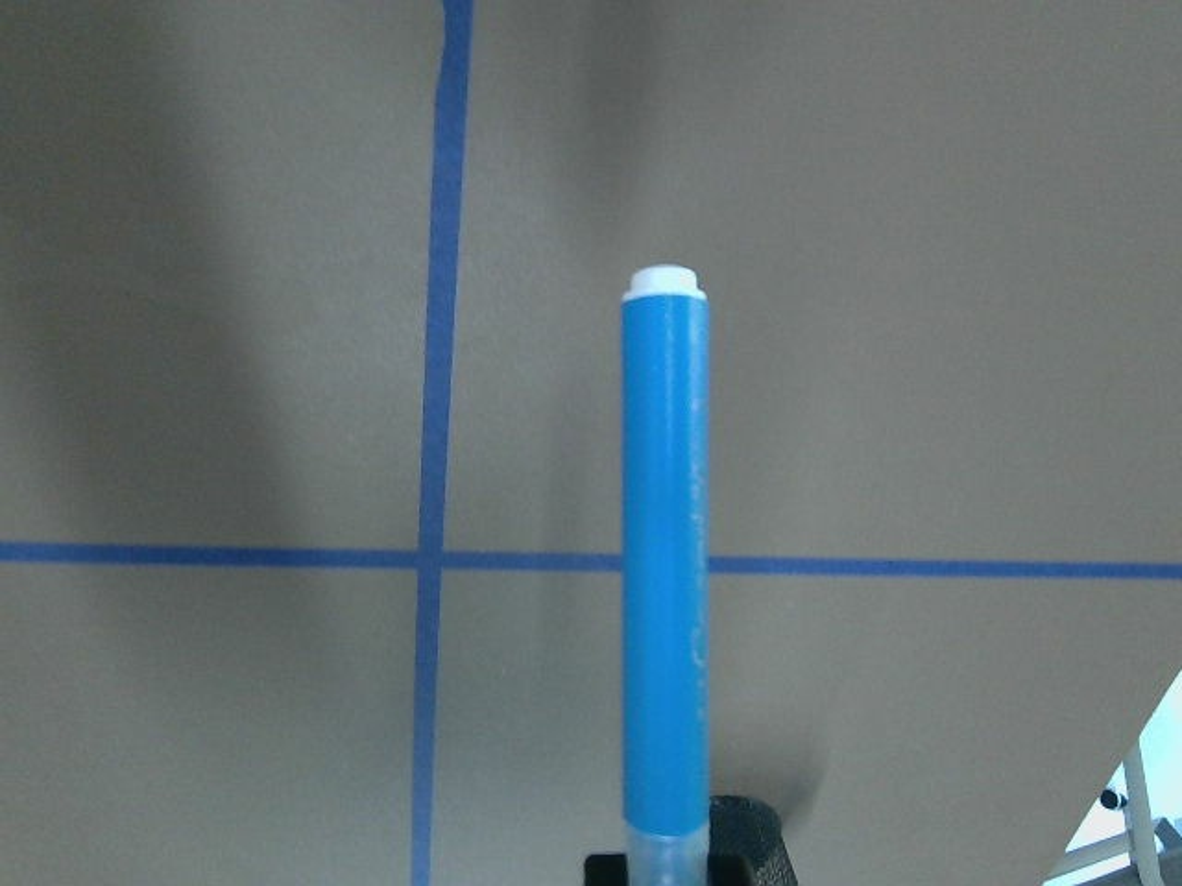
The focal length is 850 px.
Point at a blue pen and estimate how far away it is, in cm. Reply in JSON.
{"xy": [667, 312], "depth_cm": 12.8}
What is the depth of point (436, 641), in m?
0.38
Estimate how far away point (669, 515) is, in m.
0.13
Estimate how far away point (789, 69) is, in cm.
27.8
